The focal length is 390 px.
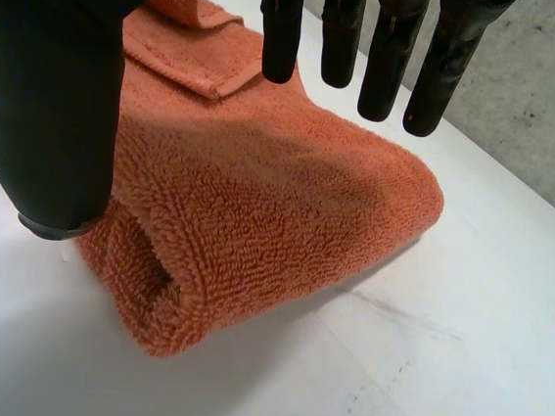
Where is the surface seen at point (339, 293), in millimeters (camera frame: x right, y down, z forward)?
(30, 42, 191)

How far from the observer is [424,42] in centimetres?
61.4

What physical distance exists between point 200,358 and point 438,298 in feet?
0.506

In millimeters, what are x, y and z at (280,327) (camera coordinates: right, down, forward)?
(1, 49, 160)

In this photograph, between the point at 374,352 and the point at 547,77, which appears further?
the point at 547,77

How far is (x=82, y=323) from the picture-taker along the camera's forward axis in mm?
125

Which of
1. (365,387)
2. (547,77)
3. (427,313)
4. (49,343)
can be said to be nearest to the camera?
(49,343)

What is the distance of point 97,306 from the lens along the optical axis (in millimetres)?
131

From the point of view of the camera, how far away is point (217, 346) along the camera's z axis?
14.1 cm

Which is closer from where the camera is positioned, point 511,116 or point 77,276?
point 77,276

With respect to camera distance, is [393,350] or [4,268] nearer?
[4,268]

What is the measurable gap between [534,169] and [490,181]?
0.484 ft

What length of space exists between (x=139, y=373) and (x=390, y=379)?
4.10 inches

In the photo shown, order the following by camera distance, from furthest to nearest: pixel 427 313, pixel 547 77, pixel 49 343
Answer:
1. pixel 547 77
2. pixel 427 313
3. pixel 49 343

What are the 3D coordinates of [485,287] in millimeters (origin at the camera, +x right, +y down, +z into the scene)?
(144, 55, 269)

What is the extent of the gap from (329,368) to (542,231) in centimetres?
39.6

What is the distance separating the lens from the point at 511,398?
0.198 m

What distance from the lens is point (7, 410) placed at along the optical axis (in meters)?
0.102

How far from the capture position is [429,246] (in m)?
0.270

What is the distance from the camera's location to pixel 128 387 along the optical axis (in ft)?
0.389

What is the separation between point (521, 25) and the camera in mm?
536

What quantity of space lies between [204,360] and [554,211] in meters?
0.577

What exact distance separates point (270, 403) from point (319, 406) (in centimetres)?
2.0
